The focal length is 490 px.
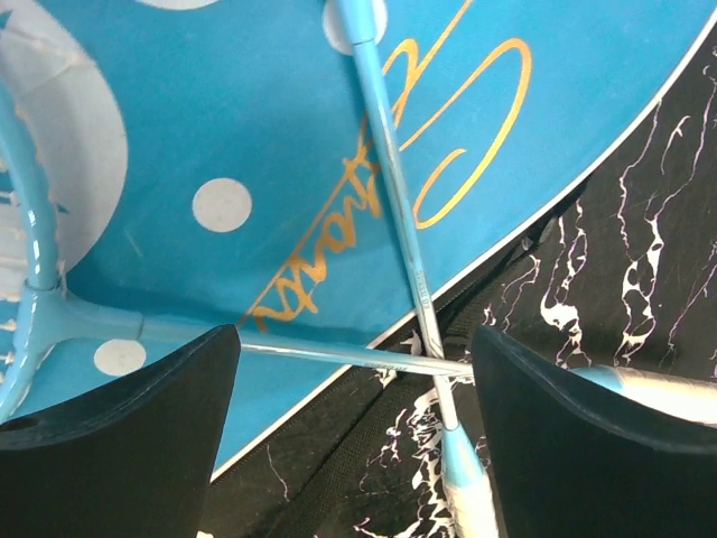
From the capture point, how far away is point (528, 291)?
23.7 centimetres

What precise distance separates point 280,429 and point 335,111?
14.5cm

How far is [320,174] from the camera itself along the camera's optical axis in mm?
156

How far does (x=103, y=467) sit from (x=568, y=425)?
7.5 cm

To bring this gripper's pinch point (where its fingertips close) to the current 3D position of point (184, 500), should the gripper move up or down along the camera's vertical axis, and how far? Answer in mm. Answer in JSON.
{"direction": "down", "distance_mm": 29}

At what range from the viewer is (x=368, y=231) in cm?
17.2

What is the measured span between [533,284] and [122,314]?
181mm

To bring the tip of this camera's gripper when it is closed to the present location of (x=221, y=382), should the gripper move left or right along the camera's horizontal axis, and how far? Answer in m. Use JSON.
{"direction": "left", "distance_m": 0.036}

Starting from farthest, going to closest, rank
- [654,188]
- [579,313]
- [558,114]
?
1. [579,313]
2. [654,188]
3. [558,114]

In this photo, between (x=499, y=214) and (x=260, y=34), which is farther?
(x=499, y=214)

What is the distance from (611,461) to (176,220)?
0.416 ft

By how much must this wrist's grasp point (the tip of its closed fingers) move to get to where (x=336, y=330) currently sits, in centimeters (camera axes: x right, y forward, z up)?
(-0.7, 3.8, -0.2)

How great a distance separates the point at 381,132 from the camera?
0.150 metres

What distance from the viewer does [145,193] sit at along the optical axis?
13.9cm

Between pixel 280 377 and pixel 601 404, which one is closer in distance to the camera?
pixel 601 404

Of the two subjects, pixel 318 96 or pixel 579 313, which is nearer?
pixel 318 96

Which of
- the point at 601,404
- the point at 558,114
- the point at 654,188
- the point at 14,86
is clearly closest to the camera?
the point at 601,404

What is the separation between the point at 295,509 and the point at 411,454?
7.0 cm

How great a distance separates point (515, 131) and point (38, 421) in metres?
0.159

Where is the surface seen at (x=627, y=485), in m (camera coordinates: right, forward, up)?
(0.036, 0.063, -0.029)

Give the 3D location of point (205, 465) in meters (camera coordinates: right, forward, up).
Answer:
(-0.038, 0.120, -0.049)

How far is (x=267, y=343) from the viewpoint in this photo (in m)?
0.167

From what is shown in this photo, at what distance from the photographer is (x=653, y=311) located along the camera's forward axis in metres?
0.287

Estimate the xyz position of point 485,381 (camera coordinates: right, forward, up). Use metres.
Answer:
(0.036, 0.135, -0.032)

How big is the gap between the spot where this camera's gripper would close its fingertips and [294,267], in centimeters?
3.6

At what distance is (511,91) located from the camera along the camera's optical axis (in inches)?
6.41

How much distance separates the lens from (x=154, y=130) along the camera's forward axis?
0.132 metres
